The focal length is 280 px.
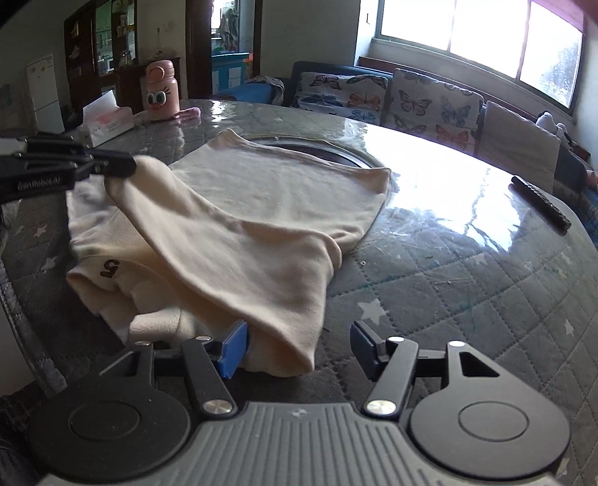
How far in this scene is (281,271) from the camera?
0.672 feet

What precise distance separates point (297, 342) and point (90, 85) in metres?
4.731

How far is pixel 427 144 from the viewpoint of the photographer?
52.5 cm

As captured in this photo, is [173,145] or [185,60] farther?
[185,60]

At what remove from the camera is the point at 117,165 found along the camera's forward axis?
166mm

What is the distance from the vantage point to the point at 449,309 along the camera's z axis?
0.694ft

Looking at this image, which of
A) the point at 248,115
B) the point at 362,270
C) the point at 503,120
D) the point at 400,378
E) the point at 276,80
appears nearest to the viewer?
the point at 400,378

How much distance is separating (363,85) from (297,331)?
1.850m

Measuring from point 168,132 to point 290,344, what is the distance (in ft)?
1.718

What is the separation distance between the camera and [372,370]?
0.293 ft

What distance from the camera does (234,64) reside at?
9.541 feet

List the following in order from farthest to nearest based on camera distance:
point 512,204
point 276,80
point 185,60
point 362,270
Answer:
point 185,60 > point 276,80 > point 512,204 > point 362,270

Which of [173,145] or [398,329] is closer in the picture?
[398,329]

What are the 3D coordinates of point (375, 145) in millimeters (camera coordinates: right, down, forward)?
(143, -212, 475)

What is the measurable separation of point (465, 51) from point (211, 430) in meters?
2.962

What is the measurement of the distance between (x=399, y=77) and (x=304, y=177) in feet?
5.376

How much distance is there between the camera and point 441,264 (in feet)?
0.824

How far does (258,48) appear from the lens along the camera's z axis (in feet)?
5.904

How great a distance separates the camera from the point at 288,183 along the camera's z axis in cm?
34.2

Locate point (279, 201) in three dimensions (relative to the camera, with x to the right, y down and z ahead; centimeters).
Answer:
(-2.2, -6.4, 30.8)

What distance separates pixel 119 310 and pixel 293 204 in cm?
20.9

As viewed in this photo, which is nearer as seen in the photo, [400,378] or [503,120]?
[400,378]

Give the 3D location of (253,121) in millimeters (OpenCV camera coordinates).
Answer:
(-98, -294, 537)
